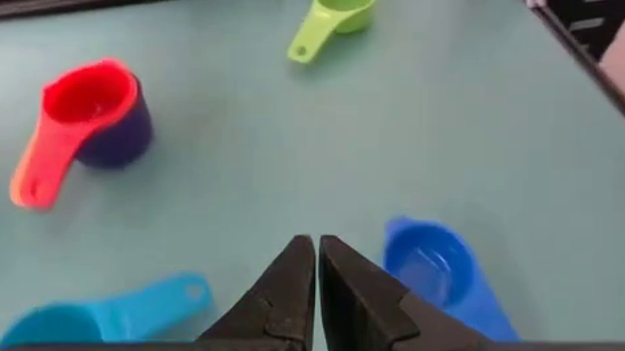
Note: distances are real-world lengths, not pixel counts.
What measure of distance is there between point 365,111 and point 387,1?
7.28 inches

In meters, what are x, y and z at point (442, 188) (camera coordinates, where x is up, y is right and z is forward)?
(-0.010, 0.103, 0.354)

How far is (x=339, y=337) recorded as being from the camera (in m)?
0.081

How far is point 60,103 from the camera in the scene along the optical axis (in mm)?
355

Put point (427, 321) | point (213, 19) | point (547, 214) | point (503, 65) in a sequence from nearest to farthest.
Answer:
1. point (427, 321)
2. point (547, 214)
3. point (503, 65)
4. point (213, 19)

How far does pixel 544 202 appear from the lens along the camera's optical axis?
1.132 ft

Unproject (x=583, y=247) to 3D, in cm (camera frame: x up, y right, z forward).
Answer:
(-5.2, 19.2, 32.1)

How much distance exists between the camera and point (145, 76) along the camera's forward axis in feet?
1.464

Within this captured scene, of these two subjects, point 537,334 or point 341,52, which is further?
point 341,52

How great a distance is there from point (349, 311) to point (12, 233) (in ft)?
1.179

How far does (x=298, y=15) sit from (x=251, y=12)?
0.057 m

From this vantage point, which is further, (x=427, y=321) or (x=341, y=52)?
(x=341, y=52)

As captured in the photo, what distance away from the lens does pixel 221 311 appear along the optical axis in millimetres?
292

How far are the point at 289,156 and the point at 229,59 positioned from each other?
0.154 m

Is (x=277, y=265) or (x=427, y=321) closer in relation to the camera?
(x=427, y=321)

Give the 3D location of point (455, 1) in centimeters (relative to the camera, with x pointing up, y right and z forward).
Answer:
(20.2, 16.5, 51.5)

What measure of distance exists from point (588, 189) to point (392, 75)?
0.640 ft

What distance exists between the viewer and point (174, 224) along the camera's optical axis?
335 millimetres

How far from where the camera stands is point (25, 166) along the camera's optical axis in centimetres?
30.2

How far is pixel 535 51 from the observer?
1.507ft

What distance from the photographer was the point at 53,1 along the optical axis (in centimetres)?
52.8

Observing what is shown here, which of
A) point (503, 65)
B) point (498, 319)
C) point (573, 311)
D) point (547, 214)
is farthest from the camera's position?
point (503, 65)

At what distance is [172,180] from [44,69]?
9.32 inches
